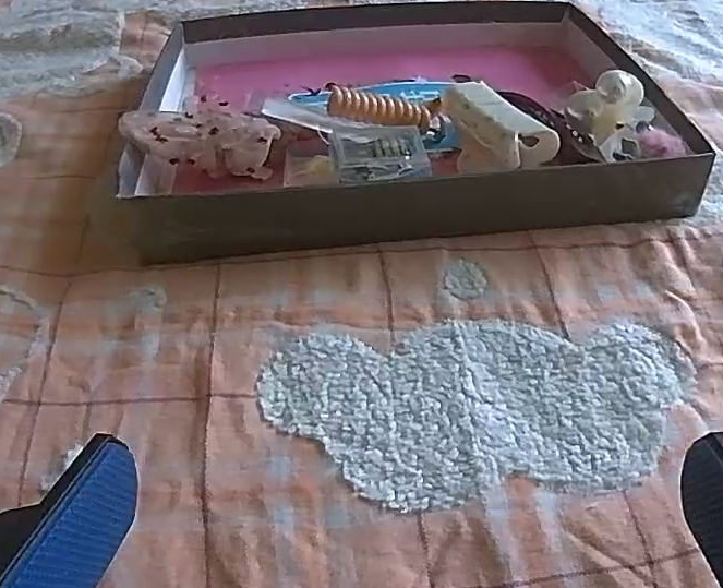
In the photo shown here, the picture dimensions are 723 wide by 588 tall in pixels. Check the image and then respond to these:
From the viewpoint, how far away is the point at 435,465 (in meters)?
0.241

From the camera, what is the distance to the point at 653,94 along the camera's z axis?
0.371 m

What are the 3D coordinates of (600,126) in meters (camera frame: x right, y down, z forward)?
(0.127, -0.089, 0.335)

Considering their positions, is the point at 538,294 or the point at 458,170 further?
the point at 458,170

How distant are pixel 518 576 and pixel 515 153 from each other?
0.197 metres

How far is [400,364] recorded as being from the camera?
0.274 meters

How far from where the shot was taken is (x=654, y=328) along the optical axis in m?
0.284

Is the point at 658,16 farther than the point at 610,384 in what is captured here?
Yes

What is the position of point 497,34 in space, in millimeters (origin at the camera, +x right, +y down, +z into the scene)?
(103, -198, 479)

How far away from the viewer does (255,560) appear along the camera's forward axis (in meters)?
0.217

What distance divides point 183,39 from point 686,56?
40.1 cm

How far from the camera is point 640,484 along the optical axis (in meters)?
0.230

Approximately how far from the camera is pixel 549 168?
0.301 metres

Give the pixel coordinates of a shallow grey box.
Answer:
(407, 217)

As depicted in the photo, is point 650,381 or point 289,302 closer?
point 650,381

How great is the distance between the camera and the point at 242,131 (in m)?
0.324

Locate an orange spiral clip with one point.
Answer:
(380, 106)

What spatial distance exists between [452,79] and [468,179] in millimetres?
174

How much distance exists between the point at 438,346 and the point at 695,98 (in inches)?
11.53

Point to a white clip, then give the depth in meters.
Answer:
[609, 103], 0.330 meters
